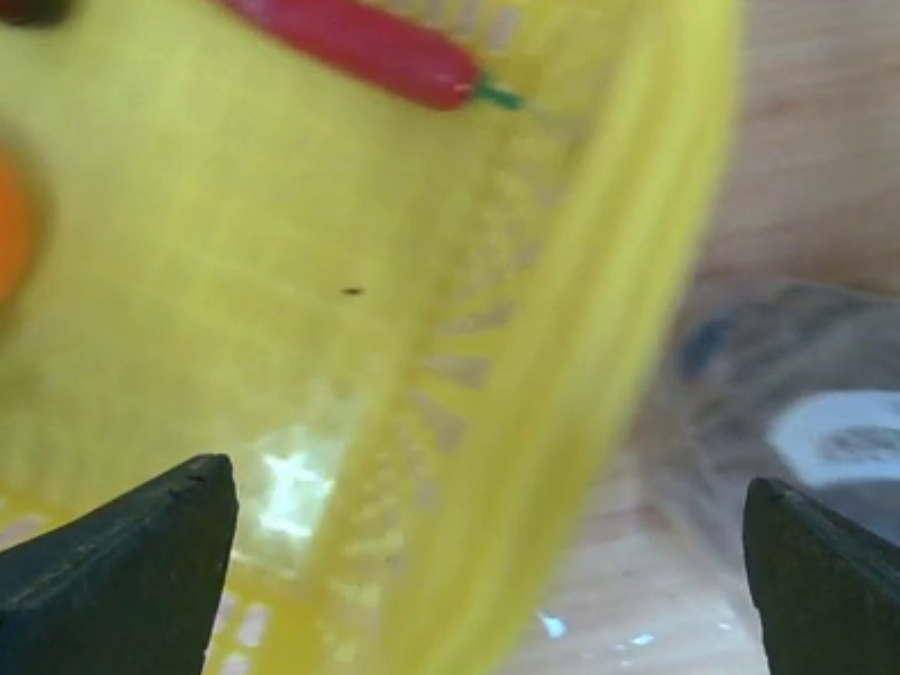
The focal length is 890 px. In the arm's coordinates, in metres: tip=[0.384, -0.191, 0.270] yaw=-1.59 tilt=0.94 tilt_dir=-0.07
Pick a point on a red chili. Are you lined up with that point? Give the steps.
Red chili: pixel (408, 58)
Where the gripper would land, going straight down: (481, 485)
Gap right in the image ≈ -0.024 m
Gap up in the image ≈ 0.167 m
Image right, in the arm's axes = (cos(yaw), sin(yaw)) = (cos(-1.59), sin(-1.59)) = (-0.019, -1.000)
Image up, in the arm's axes = (-sin(yaw), cos(yaw)) = (1.000, -0.019)
Move = gap right × image right + gap up × image up = -0.024 × (-0.019, -1.000) + 0.167 × (1.000, -0.019) = (0.167, 0.021) m
Target = tip + move = (0.384, -0.191) + (0.167, 0.021) = (0.551, -0.170) m
Distance to move = √(0.167² + 0.021²) = 0.168 m
Lined up (within 0.02 m)? 0.168 ≥ 0.02, so no
